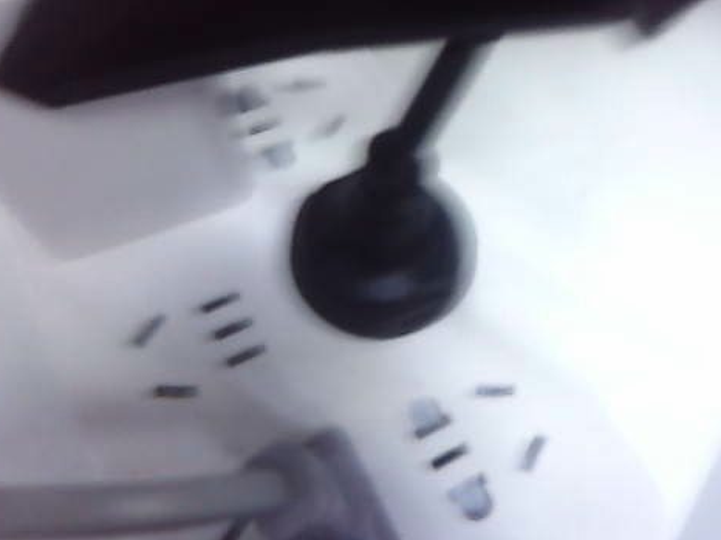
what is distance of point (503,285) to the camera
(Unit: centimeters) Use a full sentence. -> Point (503,285) has a depth from the camera of 16.7 cm.
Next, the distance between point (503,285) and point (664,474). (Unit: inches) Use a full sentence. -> The distance from point (503,285) to point (664,474) is 2.2 in.
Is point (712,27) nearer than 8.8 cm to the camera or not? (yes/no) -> No.
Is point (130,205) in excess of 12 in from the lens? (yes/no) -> No.
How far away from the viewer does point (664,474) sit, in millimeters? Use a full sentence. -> From the lens, point (664,474) is about 150 mm away.
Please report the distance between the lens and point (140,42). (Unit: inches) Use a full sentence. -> Seen from the camera, point (140,42) lies at a depth of 3.4 in.
